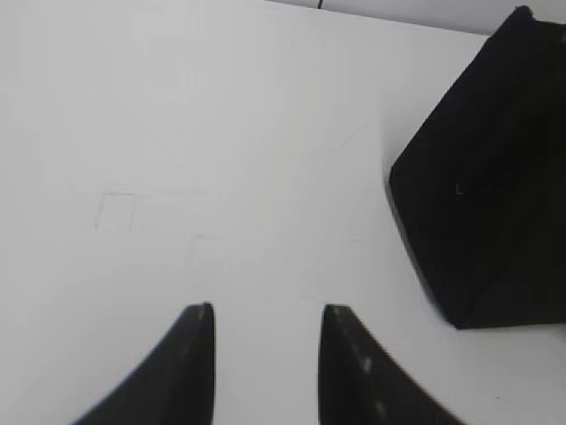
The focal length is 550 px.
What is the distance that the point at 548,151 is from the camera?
1.125 feet

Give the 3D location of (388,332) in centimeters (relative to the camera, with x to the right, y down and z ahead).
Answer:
(7.7, 8.8, 41.4)

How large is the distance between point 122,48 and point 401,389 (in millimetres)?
583

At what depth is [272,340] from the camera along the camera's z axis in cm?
39.4

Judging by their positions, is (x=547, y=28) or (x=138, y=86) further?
(x=138, y=86)

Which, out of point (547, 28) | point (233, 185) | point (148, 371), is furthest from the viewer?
point (233, 185)

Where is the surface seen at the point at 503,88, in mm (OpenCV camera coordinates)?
(144, -81, 371)

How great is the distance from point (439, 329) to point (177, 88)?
0.341 metres

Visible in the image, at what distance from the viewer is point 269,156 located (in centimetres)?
52.1

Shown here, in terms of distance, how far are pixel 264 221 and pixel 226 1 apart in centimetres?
36.4

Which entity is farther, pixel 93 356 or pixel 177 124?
pixel 177 124

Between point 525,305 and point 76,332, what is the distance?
1.026 ft

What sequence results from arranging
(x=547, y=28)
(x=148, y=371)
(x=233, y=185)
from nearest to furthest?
1. (x=148, y=371)
2. (x=547, y=28)
3. (x=233, y=185)

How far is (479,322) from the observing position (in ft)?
1.366

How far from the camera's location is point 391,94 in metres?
0.623

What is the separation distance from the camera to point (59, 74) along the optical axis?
1.797 ft

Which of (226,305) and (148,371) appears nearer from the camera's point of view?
(148,371)

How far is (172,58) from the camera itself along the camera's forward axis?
1.969ft

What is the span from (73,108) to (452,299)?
0.375 m

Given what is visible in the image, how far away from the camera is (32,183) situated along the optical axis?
451 millimetres

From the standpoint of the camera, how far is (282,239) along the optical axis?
1.496 feet

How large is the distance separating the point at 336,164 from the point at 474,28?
0.327 metres

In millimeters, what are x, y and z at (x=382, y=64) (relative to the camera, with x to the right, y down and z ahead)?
(117, -176, 662)
